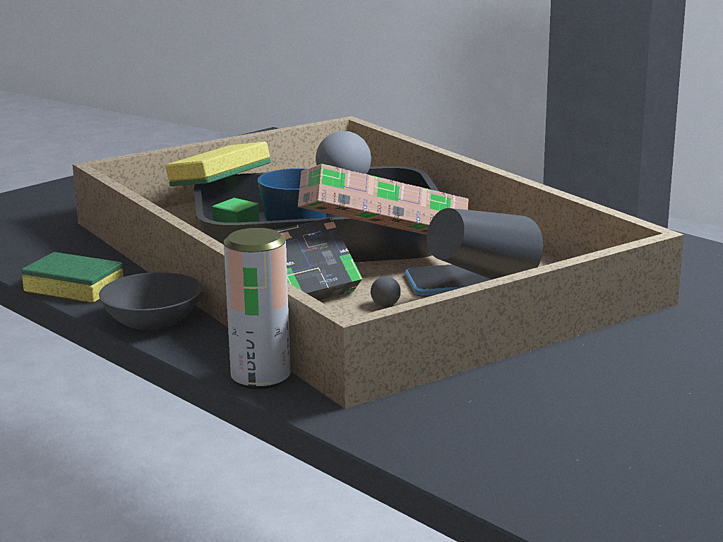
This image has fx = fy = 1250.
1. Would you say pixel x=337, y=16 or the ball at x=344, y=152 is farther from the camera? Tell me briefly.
Pixel x=337, y=16 is farther.
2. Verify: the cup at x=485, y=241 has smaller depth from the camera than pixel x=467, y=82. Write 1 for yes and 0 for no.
1
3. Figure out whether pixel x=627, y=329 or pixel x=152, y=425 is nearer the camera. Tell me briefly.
Should be pixel x=627, y=329.
